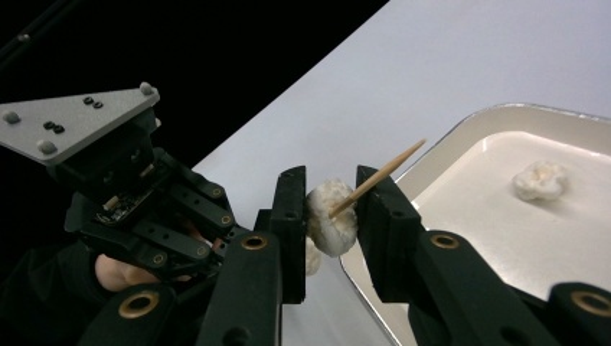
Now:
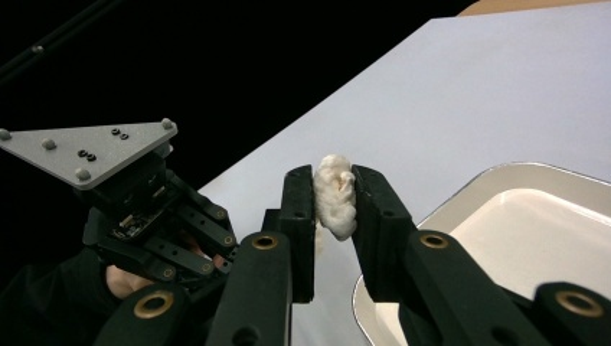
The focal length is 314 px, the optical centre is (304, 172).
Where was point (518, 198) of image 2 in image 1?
[501, 142]
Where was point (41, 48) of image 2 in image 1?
[27, 36]
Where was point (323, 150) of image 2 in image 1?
[313, 115]
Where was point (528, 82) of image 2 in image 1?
[517, 25]
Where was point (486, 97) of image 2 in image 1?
[474, 45]
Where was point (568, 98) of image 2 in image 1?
[557, 36]
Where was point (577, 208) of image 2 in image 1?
[559, 146]
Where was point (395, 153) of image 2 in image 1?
[383, 111]
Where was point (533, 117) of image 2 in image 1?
[521, 60]
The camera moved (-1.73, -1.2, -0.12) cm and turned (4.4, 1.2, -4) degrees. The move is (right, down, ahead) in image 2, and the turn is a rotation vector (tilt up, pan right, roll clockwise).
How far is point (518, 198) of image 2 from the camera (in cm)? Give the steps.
In image 1: (501, 142)
Lens distortion: small
Without the rotation = (501, 142) rotated by (-4.4, -1.2, 4) degrees = (492, 180)
Shift in x = 492 − 518 = -26 px
Pixels from centre = 492 − 304 = 188 px
Depth = (focal length × move right − pixels from centre × move ahead) ÷ shift = (314 × (-1.73) − 188 × (-0.12)) ÷ (-26) = (-543.22 − (-22.56)) ÷ (-26) = -520.66 ÷ (-26) = 20.0 cm
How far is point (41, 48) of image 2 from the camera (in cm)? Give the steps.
In image 1: (27, 36)
Lens distortion: small
Without the rotation = (27, 36) rotated by (-4.4, -1.2, 4) degrees = (34, 43)
Shift in x = 34 − 41 = -7 px, too small to triangulate
Estimated depth ≈ 86.8 cm
